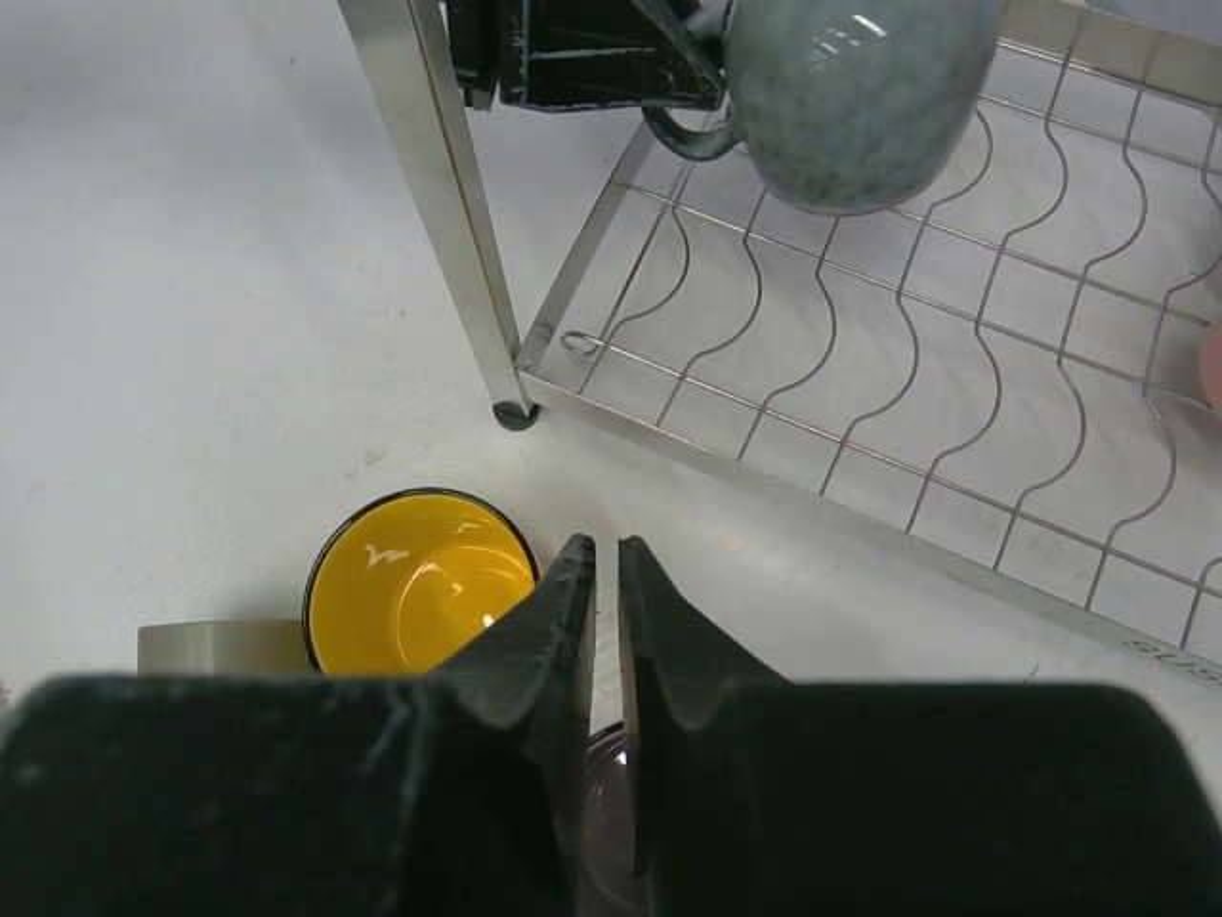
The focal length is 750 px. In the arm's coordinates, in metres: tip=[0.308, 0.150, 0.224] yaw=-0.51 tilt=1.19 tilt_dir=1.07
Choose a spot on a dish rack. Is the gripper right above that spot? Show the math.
Dish rack: pixel (961, 363)
Where the gripper would land: (625, 636)
Error right in the picture: about 0.173 m
Error up in the picture: about 0.136 m
Picture right, in the arm's axes = (cos(yaw), sin(yaw)) = (cos(-0.51), sin(-0.51)) = (0.873, -0.488)
Picture up, in the arm's axes = (-sin(yaw), cos(yaw)) = (0.488, 0.873)
Move = error right * picture right + error up * picture up = 0.173 * (0.873, -0.488) + 0.136 * (0.488, 0.873) = (0.217, 0.034) m
New position = tip + move = (0.308, 0.150) + (0.217, 0.034) = (0.525, 0.184) m
Length of the move = sqrt(0.217^2 + 0.034^2) = 0.220 m
Lined up (within 0.02 m)? 0.220 >= 0.02, so no
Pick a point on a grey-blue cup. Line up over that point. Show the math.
Grey-blue cup: pixel (854, 94)
Where the gripper would land: (625, 636)
Error right in the picture: about 0.080 m
Error up in the picture: about 0.163 m
Picture right, in the arm's axes = (cos(yaw), sin(yaw)) = (cos(-0.51), sin(-0.51)) = (0.873, -0.488)
Picture up, in the arm's axes = (-sin(yaw), cos(yaw)) = (0.488, 0.873)
Move = error right * picture right + error up * picture up = 0.080 * (0.873, -0.488) + 0.163 * (0.488, 0.873) = (0.149, 0.103) m
New position = tip + move = (0.308, 0.150) + (0.149, 0.103) = (0.457, 0.253) m
Length of the move = sqrt(0.149^2 + 0.103^2) = 0.181 m
Lined up before moving (within 0.02 m)? 0.181 >= 0.02, so no
